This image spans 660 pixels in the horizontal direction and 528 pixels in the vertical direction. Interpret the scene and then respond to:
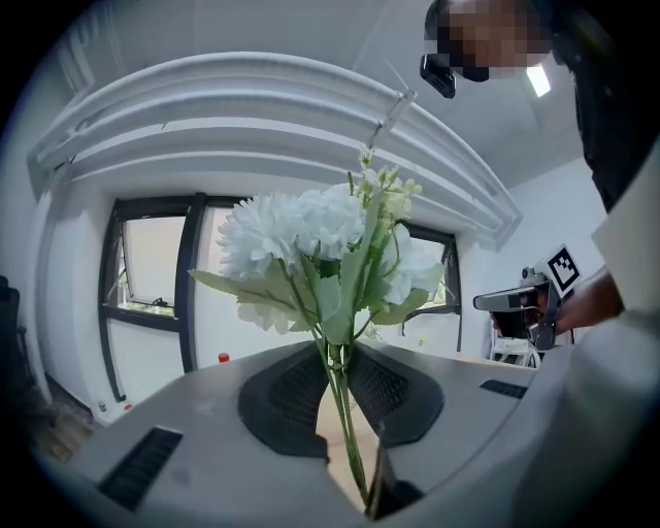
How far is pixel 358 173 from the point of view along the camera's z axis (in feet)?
3.05

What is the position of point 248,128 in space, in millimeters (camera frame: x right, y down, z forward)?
(-441, -720, 607)

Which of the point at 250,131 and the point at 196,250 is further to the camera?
the point at 196,250

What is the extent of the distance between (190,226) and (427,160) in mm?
1569

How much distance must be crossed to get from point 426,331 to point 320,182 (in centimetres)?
116.6

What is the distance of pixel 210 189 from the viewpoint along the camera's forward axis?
0.77 metres

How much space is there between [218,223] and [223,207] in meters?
0.11

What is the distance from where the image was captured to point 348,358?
0.09 meters

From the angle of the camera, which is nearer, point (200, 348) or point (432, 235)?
point (200, 348)

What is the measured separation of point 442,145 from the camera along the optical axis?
687 millimetres

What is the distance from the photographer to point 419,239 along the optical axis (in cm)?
136.1

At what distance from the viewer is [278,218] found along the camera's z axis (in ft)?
0.28

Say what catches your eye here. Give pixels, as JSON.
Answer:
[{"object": "green stems", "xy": [340, 411]}, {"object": "blooms", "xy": [315, 232]}]

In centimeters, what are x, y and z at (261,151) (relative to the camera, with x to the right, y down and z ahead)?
(-40.0, -64.8, 73.0)

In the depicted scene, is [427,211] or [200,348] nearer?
[200,348]

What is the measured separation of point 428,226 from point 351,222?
1.64m

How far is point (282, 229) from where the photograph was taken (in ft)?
0.28

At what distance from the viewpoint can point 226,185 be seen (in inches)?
30.06
